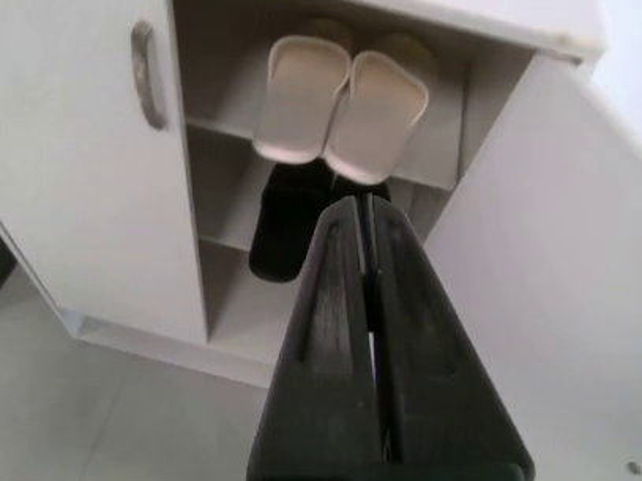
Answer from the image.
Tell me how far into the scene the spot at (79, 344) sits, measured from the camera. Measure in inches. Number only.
40.2
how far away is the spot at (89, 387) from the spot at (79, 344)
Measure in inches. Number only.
3.6
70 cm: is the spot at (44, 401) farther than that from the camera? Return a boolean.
True
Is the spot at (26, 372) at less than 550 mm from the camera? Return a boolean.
False
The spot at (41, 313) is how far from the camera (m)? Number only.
1.046
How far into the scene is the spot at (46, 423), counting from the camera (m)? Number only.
0.942
